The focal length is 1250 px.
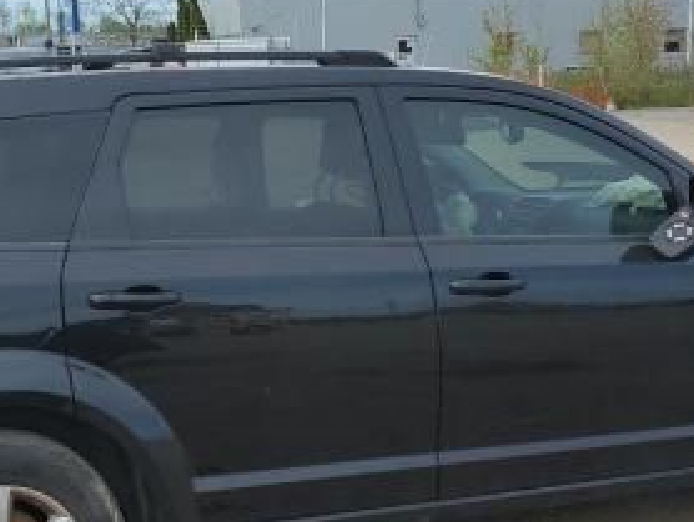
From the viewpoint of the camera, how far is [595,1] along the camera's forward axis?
2136 inches

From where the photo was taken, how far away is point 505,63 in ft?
119

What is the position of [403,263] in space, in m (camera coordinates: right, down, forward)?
(0.17, 0.01, 3.85)

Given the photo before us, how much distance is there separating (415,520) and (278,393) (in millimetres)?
647

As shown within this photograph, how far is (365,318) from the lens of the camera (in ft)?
12.3

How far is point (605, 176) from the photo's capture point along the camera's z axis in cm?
435

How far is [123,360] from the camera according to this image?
350cm

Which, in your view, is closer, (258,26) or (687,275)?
(687,275)

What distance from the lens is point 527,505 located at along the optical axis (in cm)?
411

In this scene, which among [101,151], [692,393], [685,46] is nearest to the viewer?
[101,151]

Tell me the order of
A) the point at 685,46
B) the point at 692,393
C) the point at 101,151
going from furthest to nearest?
the point at 685,46, the point at 692,393, the point at 101,151

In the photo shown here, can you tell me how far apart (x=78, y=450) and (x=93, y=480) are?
0.12 metres

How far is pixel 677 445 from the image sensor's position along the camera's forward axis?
4312 millimetres

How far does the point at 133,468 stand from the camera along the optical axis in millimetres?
3559

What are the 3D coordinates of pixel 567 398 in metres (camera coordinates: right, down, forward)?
(0.71, 0.45, 4.09)

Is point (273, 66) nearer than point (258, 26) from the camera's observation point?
Yes

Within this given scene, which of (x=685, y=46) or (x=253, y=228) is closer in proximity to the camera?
(x=253, y=228)

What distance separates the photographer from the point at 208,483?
11.9 feet

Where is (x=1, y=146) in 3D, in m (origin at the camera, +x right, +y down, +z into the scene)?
(-0.99, -0.33, 3.54)

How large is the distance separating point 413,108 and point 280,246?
2.23 feet

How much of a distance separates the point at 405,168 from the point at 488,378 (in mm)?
709

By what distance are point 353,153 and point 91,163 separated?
2.74 feet

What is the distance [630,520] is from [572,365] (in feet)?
3.58
